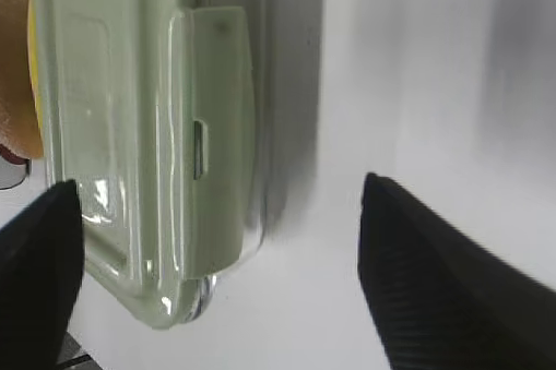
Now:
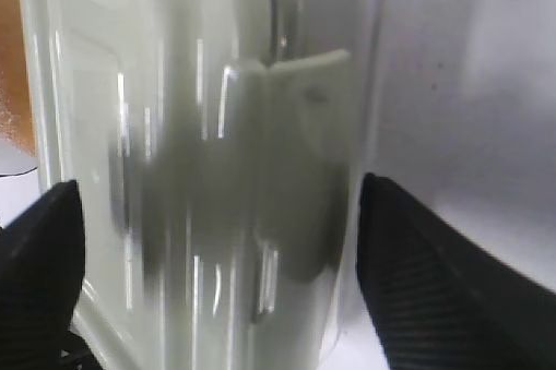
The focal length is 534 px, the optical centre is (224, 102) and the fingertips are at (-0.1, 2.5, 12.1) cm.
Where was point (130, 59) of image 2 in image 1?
[113, 22]
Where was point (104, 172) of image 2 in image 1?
[95, 107]
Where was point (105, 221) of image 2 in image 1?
[96, 150]
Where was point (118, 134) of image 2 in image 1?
[104, 78]
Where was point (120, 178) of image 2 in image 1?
[106, 108]
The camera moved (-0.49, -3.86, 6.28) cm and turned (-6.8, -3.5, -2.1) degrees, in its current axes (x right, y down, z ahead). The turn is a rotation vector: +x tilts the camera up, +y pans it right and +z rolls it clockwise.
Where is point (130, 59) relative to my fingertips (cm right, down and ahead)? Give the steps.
Match in image 1: (113, 22)
Lens distortion: small
Corrected for the turn = (113, 22) rotated by (6.8, 3.5, 2.1) degrees = (148, -47)
Disparity in y = -47 − 59 = -106 px
Pixels from centre = -47 − 102 = -149 px
Depth = (focal length × move down − pixels from centre × move ahead) / disparity = (534 × (-3.86) − (-149) × 6.28) / (-106) = (-2061.24 − (-935.72)) / (-106) = -1125.52 / (-106) = 10.6 cm
Right of the camera = (x − centre x) × depth / focal length = (130 − 224) × 10.6 / 534 = -1.9 cm
Down from the camera = (y − centre y) × depth / focal length = (59 − 102) × 10.6 / 534 = -0.9 cm
Offset = (right, down, depth) − fingertips = (-1.9, -0.9, 10.6) − (-0.1, 2.5, 12.1) = (-1.8, -3.4, -1.5) cm
Would the fingertips close on that exact spot? no
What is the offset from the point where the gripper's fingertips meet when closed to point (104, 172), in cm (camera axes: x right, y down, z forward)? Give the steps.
Match in image 1: (95, 107)
Lens distortion: small
Corrected for the turn = (95, 107) rotated by (6.8, 3.5, 2.1) degrees = (129, 40)
Disparity in y = 40 − 172 = -132 px
Pixels from centre = 40 − 102 = -62 px
Depth = (focal length × move down − pixels from centre × move ahead) / disparity = (534 × (-3.86) − (-62) × 6.28) / (-132) = (-2061.24 − (-389.36)) / (-132) = -1671.88 / (-132) = 12.7 cm
Right of the camera = (x − centre x) × depth / focal length = (104 − 224) × 12.7 / 534 = -2.9 cm
Down from the camera = (y − centre y) × depth / focal length = (172 − 102) × 12.7 / 534 = 1.7 cm
Offset = (right, down, depth) − fingertips = (-2.9, 1.7, 12.7) − (-0.1, 2.5, 12.1) = (-2.8, -0.8, 0.6) cm
Would the fingertips close on that exact spot? maybe
